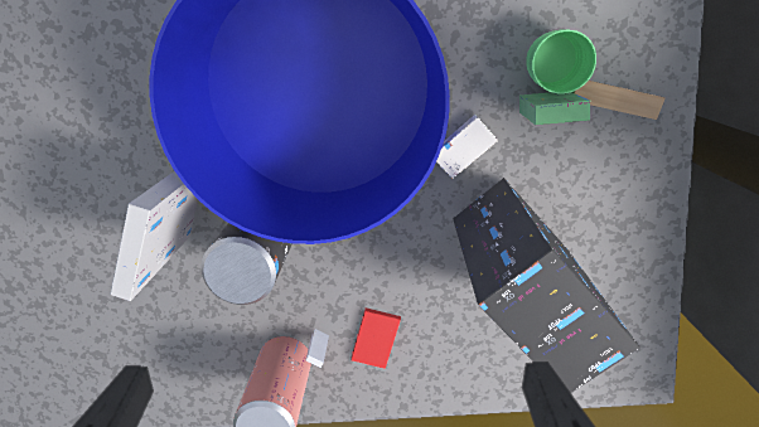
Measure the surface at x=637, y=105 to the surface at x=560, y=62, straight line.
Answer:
~9.5cm.
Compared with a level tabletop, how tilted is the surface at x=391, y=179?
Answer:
~84°.
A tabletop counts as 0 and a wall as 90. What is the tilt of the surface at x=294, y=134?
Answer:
~0°.
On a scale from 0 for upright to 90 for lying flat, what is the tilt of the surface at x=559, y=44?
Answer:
~89°.
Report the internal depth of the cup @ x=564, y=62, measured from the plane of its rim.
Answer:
~4.2cm.
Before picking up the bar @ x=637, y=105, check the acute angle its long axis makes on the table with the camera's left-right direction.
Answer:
~13°.
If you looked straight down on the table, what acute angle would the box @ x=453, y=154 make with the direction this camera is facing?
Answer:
~43°.
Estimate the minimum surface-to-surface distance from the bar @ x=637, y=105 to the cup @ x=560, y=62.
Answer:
~1.2cm.
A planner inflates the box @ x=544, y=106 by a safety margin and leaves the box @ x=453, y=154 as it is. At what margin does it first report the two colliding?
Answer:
~3.5cm.
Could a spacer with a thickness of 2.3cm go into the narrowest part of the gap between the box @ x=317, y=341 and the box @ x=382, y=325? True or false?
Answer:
True.
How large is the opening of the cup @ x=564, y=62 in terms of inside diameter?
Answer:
~5.6cm.
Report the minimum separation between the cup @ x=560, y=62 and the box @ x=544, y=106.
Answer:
~0.6cm.
